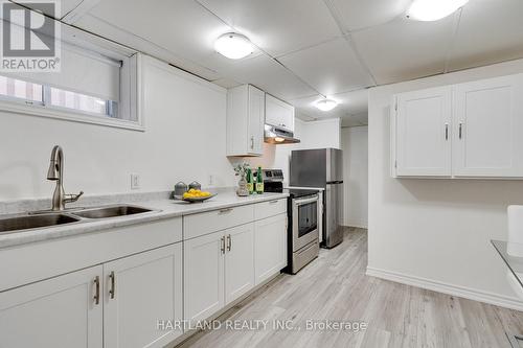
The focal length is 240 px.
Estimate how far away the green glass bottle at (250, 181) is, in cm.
289.2
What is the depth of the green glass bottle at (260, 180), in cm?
290.6
